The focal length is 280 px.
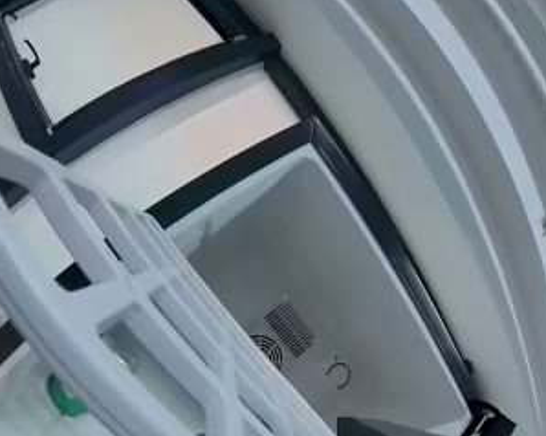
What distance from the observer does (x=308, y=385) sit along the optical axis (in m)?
0.391

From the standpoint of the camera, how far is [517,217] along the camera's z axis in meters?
0.783

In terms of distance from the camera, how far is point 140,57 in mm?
931

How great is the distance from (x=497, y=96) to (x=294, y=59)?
708mm

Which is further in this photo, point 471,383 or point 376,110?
point 376,110

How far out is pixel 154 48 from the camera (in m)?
0.954

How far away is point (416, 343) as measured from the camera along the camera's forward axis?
254 millimetres

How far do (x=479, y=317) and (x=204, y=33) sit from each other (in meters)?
1.537

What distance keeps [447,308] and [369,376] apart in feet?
2.738

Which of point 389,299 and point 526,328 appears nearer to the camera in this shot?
point 389,299

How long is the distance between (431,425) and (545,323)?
108.7 centimetres

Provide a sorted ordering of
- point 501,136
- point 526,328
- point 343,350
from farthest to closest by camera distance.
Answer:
point 526,328 > point 501,136 > point 343,350

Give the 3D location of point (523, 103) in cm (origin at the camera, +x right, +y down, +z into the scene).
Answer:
(68.2, -36.3, 60.3)

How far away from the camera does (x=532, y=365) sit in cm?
82.2

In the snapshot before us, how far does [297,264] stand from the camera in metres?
0.413

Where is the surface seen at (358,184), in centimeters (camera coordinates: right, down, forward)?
(7.8, -3.3, 25.3)

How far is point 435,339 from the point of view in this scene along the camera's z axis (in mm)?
239

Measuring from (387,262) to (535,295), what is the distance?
111.4 cm

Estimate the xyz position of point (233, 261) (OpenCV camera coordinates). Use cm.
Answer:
(-6.0, 6.4, 41.5)

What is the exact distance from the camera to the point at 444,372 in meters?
0.236

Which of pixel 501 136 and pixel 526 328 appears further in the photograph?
pixel 526 328

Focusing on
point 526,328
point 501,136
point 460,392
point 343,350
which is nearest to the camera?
point 460,392

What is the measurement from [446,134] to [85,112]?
3.878 feet
